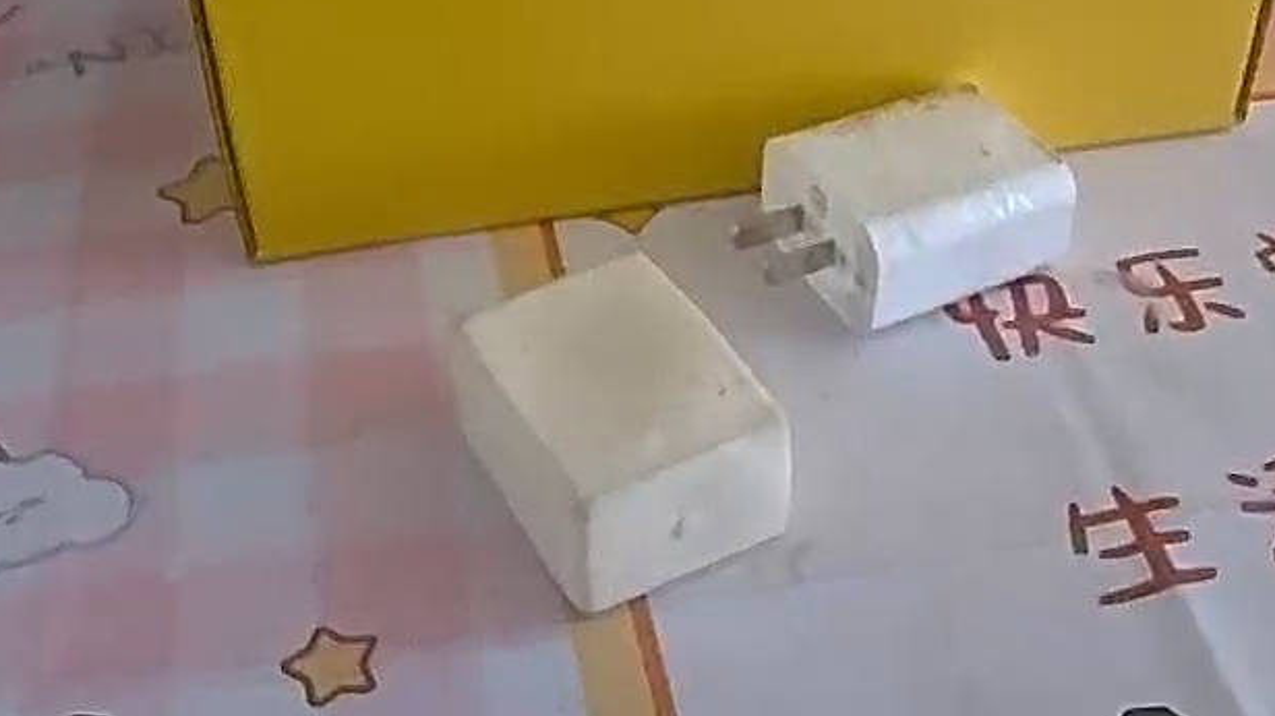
### When the chunkier white block seen at 624,427 is pulled away from the white plug adapter seen at 922,207, which side of the chunkier white block seen at 624,427 goes first, right or left?
Left.

### Using screen coordinates where y increases downward, is the dy needed to move a cursor from the chunkier white block seen at 624,427 to the white plug adapter seen at 922,207 negative or positive?
Negative.

### Would sliding the white plug adapter seen at 922,207 a little rightward in the image bring it nearer to the chunkier white block seen at 624,427?
No.

